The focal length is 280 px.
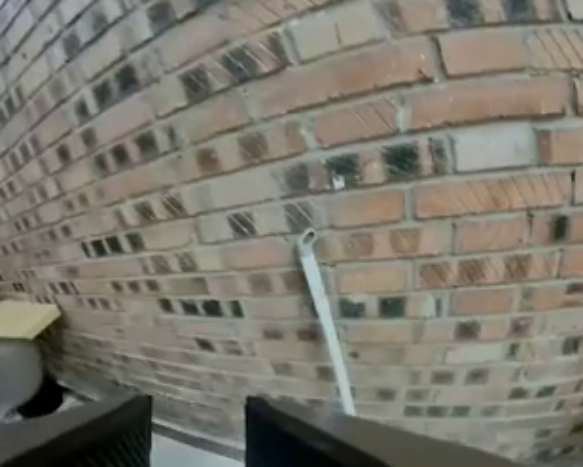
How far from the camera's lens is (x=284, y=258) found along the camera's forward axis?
1.633 feet

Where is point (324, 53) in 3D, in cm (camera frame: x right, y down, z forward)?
(5.2, -23.2, 35.4)

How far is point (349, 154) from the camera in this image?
406mm

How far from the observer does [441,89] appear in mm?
348

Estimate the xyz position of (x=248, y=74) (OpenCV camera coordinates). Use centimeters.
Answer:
(-5.0, -22.3, 37.7)

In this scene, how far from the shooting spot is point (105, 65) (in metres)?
0.391

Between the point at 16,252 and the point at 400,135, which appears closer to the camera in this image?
the point at 400,135

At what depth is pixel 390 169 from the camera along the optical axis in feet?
1.324

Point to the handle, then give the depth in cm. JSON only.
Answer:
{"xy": [326, 331], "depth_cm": 53.4}

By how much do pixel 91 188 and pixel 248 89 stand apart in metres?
0.401

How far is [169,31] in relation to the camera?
1.183 ft

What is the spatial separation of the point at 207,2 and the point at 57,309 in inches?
39.84

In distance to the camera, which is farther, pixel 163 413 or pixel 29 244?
pixel 163 413

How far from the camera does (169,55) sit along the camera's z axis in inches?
14.87

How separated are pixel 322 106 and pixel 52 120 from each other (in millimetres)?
548

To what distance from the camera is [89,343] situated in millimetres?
813

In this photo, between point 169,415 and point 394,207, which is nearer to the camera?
point 394,207

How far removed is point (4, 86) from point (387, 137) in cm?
82.0
